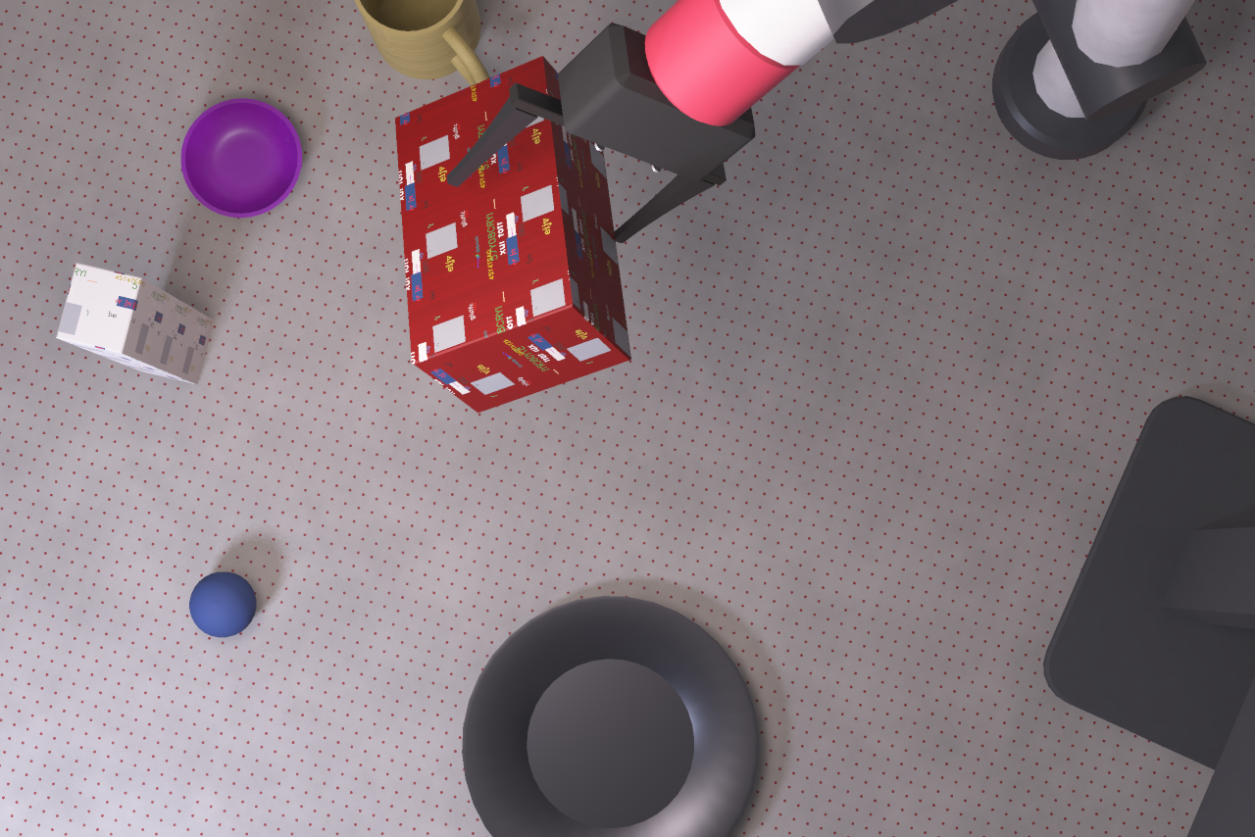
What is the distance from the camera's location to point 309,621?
1187mm

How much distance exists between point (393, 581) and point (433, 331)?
1.182 feet

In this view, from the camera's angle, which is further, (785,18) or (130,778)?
(130,778)

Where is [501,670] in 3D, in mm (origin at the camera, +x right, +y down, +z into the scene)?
(-82, 165, 1171)

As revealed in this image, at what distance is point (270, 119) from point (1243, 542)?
26.74 inches

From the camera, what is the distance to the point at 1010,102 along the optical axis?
3.875 feet

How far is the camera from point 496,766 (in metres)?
1.17

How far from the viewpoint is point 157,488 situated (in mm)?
1194

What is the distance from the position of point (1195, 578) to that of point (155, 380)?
2.262ft

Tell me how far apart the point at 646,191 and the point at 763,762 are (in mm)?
388

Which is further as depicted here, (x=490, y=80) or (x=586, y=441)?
(x=586, y=441)

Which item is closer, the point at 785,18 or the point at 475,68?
the point at 785,18

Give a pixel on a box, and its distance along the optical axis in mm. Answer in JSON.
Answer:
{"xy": [134, 323], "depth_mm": 1030}

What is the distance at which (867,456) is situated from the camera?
1196 mm

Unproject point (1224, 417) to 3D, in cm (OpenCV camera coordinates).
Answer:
(39.5, -0.1, 118.8)

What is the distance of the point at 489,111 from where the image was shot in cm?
90.7

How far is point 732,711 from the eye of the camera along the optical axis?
46.04 inches

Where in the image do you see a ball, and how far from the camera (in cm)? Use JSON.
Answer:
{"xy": [223, 604], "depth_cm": 114.5}

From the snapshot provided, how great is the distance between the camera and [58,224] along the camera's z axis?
1208 millimetres
